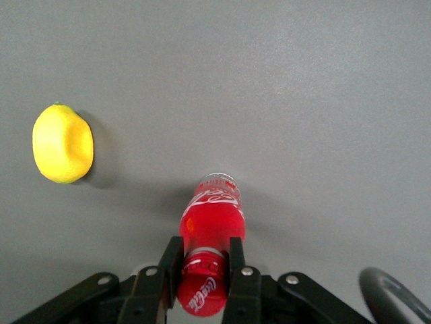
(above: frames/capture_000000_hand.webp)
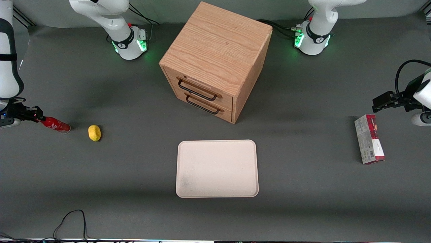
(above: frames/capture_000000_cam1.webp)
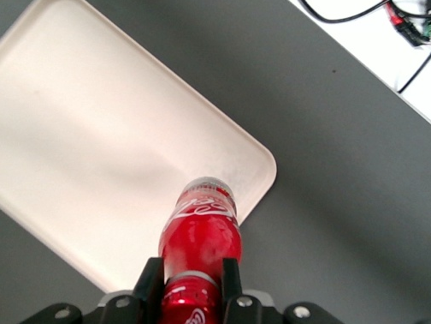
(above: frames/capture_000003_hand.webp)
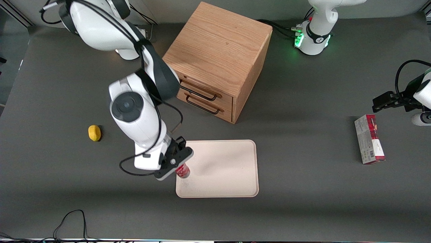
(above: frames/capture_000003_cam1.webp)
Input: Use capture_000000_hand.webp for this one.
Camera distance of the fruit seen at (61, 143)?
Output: ~0.257 m.
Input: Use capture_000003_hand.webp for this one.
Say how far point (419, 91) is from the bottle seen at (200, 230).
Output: ~0.425 m.
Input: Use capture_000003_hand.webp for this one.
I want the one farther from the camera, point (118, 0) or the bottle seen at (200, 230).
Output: Point (118, 0).
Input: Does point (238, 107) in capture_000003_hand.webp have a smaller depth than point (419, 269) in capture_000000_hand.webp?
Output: Nope.
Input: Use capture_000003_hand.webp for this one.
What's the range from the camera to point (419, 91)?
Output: ~0.455 m.
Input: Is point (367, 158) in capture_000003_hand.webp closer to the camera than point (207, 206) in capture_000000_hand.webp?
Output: Nope.
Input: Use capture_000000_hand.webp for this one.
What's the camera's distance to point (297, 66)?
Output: ~0.283 m.
